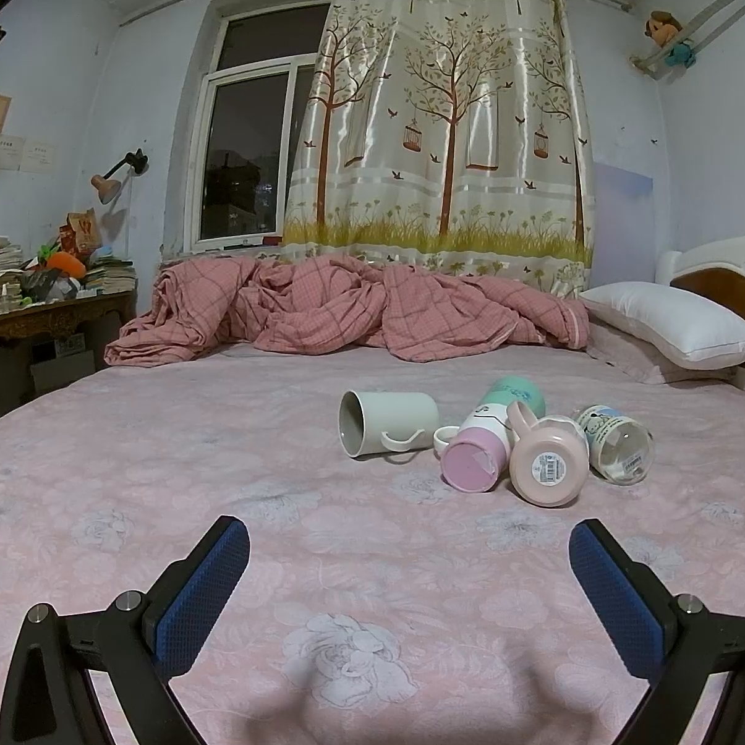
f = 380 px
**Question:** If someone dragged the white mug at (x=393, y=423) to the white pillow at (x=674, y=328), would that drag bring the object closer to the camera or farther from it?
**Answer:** farther

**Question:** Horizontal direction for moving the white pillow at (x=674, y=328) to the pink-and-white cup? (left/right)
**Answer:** left

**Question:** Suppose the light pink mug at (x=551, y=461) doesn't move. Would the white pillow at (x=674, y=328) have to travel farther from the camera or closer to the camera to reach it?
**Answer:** closer

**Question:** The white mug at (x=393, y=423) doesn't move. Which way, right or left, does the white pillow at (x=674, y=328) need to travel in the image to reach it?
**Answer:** left

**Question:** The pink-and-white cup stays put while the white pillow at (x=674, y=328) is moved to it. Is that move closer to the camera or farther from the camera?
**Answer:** closer

